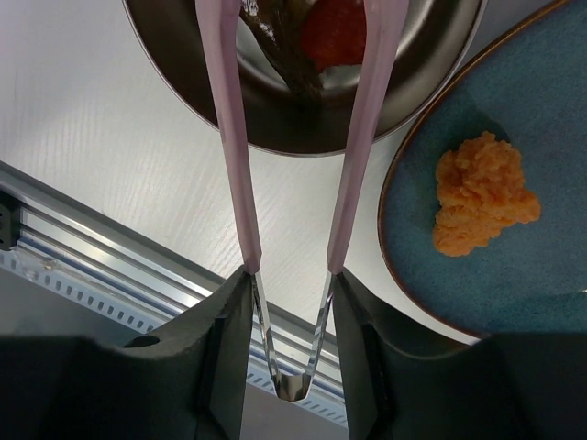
The distance from the camera to the surface at (x=177, y=154) is 8.6 in.
From the viewpoint of this photo, the surface at (x=5, y=166) is 10.2 in away.
The plate at (x=550, y=102) sits 5.9 in from the camera.
Compared with the surface at (x=489, y=58), the surface at (x=355, y=260) is farther from the lens by 4.7 in.
The estimated depth of the surface at (x=65, y=50) from the camera is 7.5 in.
